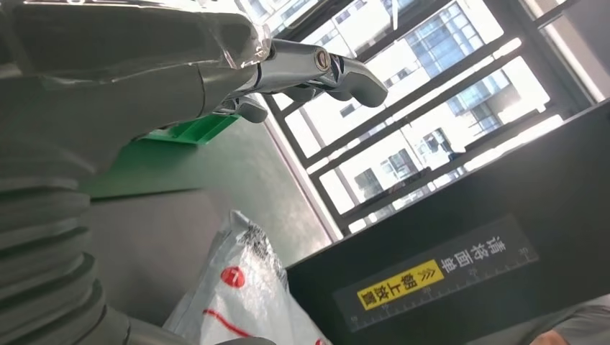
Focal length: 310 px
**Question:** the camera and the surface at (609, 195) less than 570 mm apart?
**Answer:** Yes.

